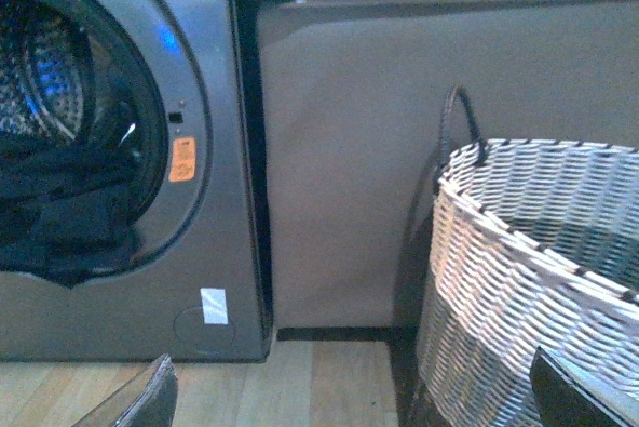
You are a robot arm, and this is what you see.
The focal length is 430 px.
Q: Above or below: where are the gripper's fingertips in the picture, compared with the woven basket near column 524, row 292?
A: below
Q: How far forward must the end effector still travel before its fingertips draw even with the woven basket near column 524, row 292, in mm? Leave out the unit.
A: 223
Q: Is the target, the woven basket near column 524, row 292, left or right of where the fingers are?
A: right
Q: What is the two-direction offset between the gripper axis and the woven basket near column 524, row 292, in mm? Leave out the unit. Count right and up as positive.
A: [172, -129]
